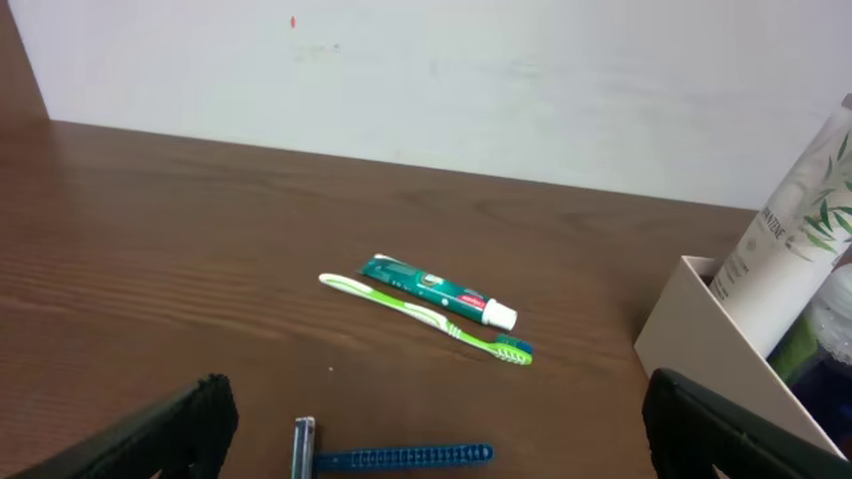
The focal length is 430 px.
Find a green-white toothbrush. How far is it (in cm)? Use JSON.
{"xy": [510, 350], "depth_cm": 32.3}
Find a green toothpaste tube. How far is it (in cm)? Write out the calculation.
Pixel: (447, 294)
Edges: (369, 262), (514, 322)
Size in the image = √((514 - 369)² + (322 - 262)²) = 157 px
True size ≈ 13.9 cm
Distance = focal length · true size / size in the image = 430 · 13.9 / 157 = 38.1 cm
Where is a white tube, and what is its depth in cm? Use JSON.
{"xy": [794, 244], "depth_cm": 22.5}
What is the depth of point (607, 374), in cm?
32.4
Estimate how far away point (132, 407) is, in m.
0.26
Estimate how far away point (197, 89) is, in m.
0.58
